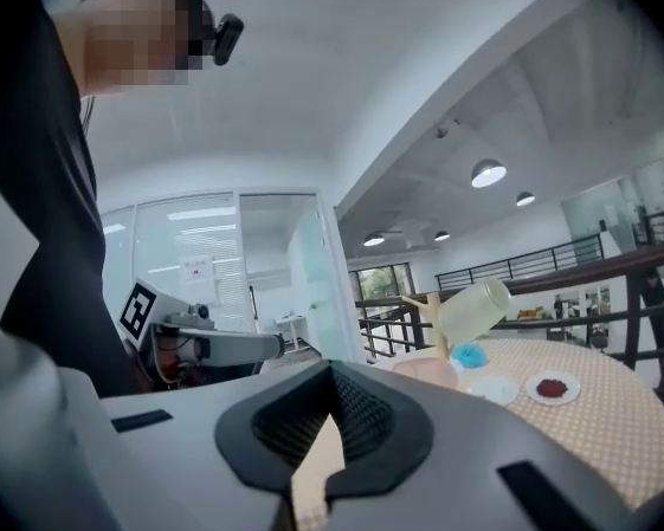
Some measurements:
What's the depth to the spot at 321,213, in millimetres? 2032 millimetres
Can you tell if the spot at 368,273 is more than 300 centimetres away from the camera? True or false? true
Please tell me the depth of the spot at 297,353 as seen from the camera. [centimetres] 350.9 centimetres
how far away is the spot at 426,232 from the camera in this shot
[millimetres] 5489 millimetres
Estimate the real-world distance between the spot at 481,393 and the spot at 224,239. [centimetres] 199.3 centimetres
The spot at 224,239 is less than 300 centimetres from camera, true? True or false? true
